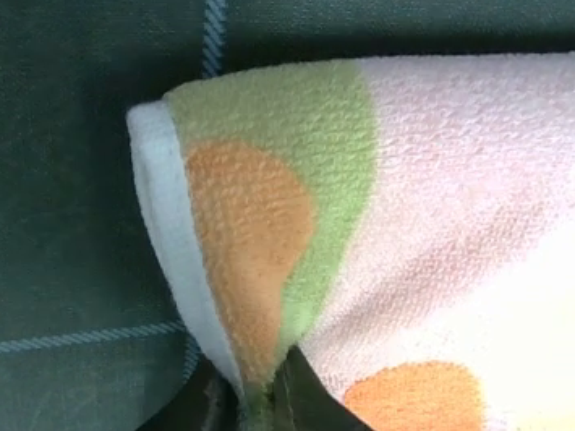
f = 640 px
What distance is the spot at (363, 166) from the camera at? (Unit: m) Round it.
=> ~0.11 metres
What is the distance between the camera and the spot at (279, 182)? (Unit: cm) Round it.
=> ~11 centimetres
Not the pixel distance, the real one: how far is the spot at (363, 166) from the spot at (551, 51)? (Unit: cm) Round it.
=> ~5 centimetres
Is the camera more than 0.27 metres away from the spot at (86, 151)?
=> no
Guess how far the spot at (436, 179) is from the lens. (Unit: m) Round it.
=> ~0.12 metres
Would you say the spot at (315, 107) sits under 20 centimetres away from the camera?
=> yes
